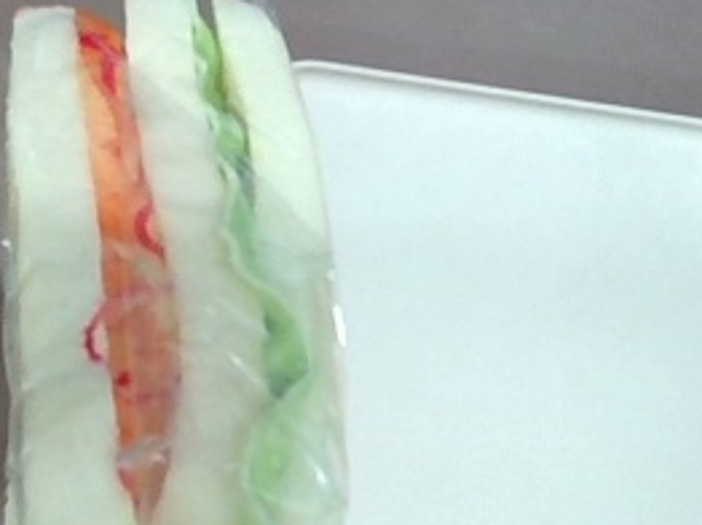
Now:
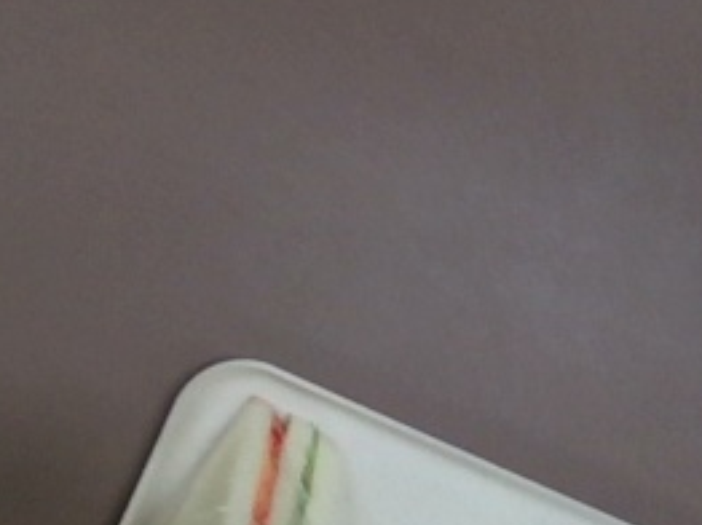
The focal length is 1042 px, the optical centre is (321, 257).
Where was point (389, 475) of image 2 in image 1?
[454, 135]
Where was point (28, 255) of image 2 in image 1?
hidden
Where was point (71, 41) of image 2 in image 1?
out of view
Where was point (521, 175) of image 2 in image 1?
out of view
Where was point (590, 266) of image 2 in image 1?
out of view
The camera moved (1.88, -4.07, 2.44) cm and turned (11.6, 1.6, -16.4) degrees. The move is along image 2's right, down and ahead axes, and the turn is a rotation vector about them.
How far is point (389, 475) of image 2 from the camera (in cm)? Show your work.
Same point in image 1: (454, 135)
Lens distortion: small
Without the rotation = (454, 135) rotated by (-11.6, -1.6, 16.4) degrees = (424, 382)
Disparity in y = 382 - 475 = -93 px
Pixels from centre = 382 - 257 = 125 px
Depth = (focal length · move down - pixels from centre · move ahead) / disparity = (1042 · (-4.07) - 125 · 2.44) / (-93) = (-4240.94 - 305) / (-93) = -4545.94 / (-93) = 48.9 cm
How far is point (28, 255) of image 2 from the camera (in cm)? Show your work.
Same point in image 1: hidden, so can't triangulate
Estimated depth ≈ 47.8 cm
